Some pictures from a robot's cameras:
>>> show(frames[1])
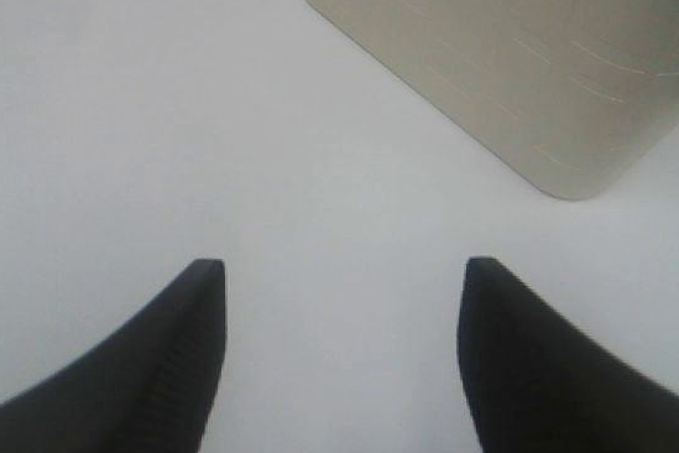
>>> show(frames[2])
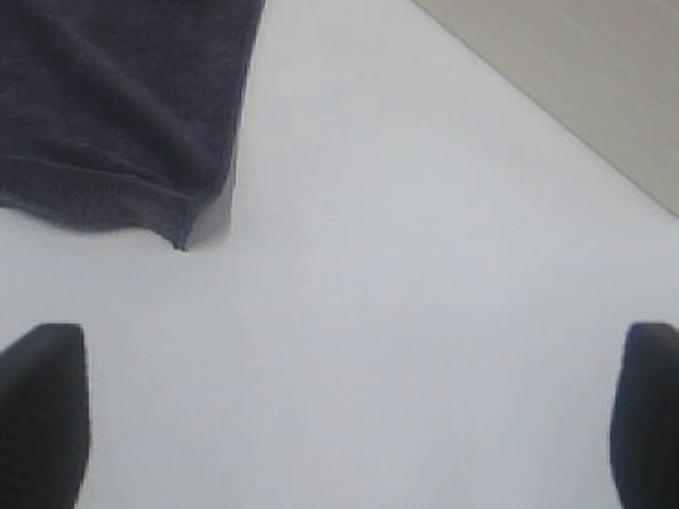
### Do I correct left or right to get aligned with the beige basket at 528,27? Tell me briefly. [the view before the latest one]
Easy: right.

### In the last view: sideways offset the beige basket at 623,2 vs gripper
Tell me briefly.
I'd say 11.5 centimetres to the right.

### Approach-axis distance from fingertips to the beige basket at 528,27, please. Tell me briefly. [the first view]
Estimated 24.1 centimetres.

